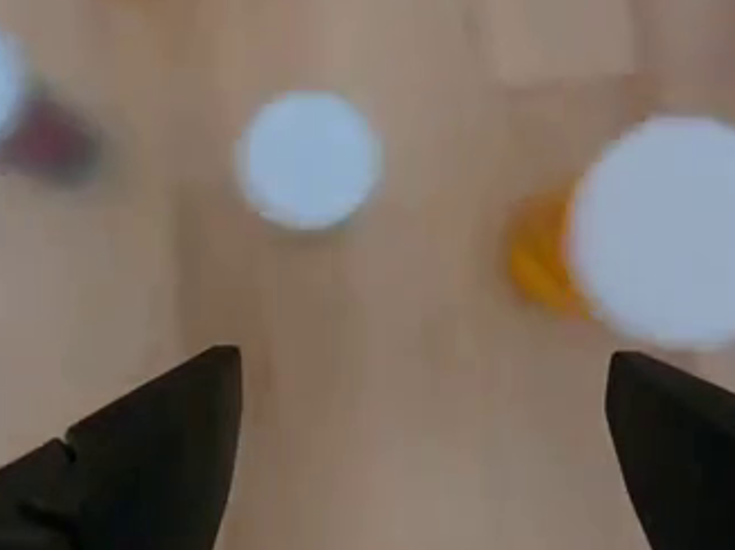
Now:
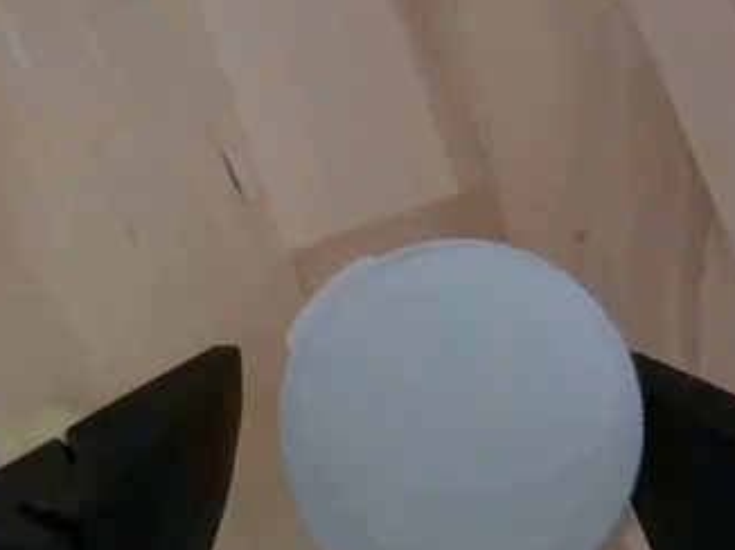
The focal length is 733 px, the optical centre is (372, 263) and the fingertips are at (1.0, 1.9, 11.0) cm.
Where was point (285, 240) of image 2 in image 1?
[503, 77]
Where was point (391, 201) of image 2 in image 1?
[585, 67]
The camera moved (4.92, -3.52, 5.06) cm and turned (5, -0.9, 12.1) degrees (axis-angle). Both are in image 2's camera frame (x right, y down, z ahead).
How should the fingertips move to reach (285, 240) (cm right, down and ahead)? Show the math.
In image 1: (503, 77)
Lens distortion: small
With the camera's turn undone = (503, 77) rotated by (-5, 0.9, -12.1) degrees = (478, 119)
Disparity in x = 478 - 285 = 193 px
Pixels from centre = 478 - 372 = 106 px
Depth = (focal length * move right - pixels from centre * move ahead) / disparity = (733 * 4.92 - 106 * 5.06) / 193 = (3606.36 - 536.36) / 193 = 3070 / 193 = 15.9 cm
Right of the camera = (x - centre x) * depth / focal length = (285 - 372) * 15.9 / 733 = -1.9 cm
Down from the camera = (y - centre y) * depth / focal length = (240 - 263) * 15.9 / 733 = -0.5 cm
Offset = (right, down, depth) - fingertips = (-1.9, -0.5, 15.9) - (1.0, 1.9, 11.0) = (-2.9, -2.4, 4.9) cm
Between the fingers? no
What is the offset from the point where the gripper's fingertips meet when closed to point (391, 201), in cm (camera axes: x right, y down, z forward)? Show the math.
In image 1: (585, 67)
Lens distortion: small
With the camera's turn undone = (585, 67) rotated by (-5, 0.9, -12.1) degrees = (554, 93)
Disparity in x = 554 - 391 = 163 px
Pixels from centre = 554 - 372 = 182 px
Depth = (focal length * move right - pixels from centre * move ahead) / disparity = (733 * 4.92 - 182 * 5.06) / 163 = (3606.36 - 920.92) / 163 = 2685.44 / 163 = 16.5 cm
Right of the camera = (x - centre x) * depth / focal length = (391 - 372) * 16.5 / 733 = 0.4 cm
Down from the camera = (y - centre y) * depth / focal length = (201 - 263) * 16.5 / 733 = -1.4 cm
Offset = (right, down, depth) - fingertips = (0.4, -1.4, 16.5) - (1.0, 1.9, 11.0) = (-0.6, -3.3, 5.5) cm
Between the fingers? no
